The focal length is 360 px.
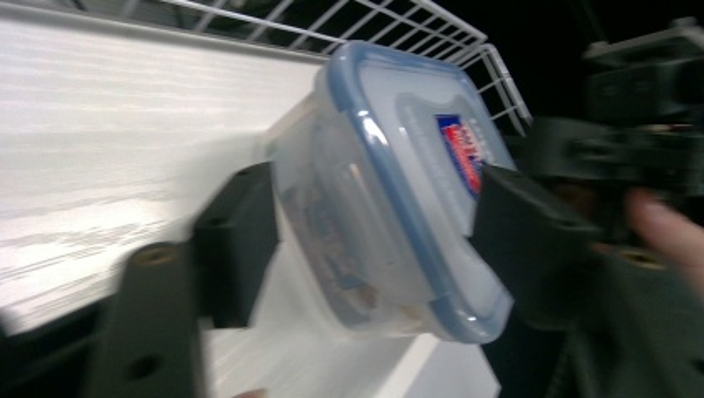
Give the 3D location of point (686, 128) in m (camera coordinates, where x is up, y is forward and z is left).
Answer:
(0.040, 0.200, -0.187)

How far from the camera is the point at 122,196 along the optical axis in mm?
251

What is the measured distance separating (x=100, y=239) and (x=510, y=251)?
24.8 cm

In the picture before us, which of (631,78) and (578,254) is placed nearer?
(578,254)

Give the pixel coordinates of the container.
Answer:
(391, 208)

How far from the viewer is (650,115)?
209 millimetres

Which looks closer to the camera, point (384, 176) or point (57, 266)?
point (384, 176)

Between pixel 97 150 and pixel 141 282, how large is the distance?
229mm

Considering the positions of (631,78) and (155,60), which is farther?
(155,60)

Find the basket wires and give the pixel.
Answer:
(399, 25)

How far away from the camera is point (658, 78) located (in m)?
0.205

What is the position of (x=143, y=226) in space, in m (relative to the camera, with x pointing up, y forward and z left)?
(-0.019, 0.253, 0.147)

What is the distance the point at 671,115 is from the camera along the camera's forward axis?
0.201 m

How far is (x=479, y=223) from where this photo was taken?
136mm

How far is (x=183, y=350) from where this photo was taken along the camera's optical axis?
55mm

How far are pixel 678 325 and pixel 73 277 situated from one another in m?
0.275

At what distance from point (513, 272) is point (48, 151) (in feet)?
0.901

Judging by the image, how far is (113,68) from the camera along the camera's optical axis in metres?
0.271

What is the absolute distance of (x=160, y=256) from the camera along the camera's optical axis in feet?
0.255
